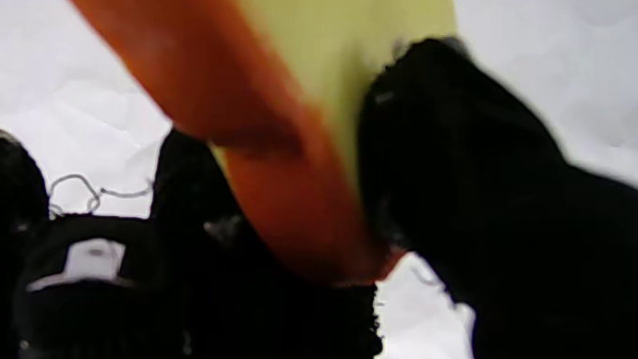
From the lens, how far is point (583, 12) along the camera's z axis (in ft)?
2.195

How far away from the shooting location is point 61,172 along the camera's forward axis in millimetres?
518

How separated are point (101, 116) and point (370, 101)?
50.5 centimetres

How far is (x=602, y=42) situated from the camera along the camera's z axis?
0.692m

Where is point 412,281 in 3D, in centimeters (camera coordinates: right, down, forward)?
(11.5, 13.3, 69.3)

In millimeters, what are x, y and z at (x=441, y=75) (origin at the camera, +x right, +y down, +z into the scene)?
(16, -14, 74)

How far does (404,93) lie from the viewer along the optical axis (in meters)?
0.074

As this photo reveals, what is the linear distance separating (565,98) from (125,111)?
0.526m

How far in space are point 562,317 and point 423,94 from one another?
31 millimetres

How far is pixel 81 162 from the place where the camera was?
0.524 meters

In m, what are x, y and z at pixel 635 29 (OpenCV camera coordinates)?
(0.363, -0.177, 0.704)

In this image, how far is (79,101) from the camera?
0.504 metres

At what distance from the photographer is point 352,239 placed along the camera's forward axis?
0.079m

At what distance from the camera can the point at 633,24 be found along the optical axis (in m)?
0.701

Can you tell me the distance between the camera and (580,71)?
0.692 meters
